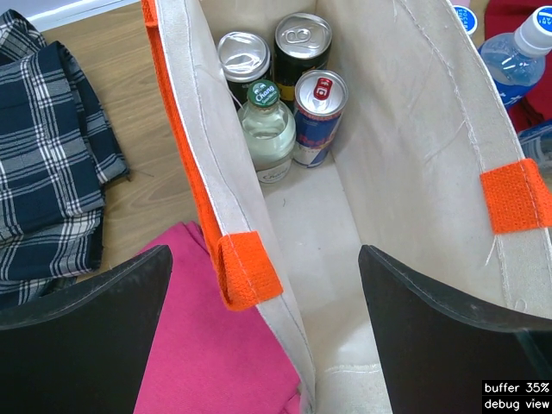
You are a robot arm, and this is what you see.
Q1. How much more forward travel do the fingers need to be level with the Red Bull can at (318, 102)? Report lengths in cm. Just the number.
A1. 20.6

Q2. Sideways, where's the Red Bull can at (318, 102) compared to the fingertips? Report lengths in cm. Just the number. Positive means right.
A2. 4.5

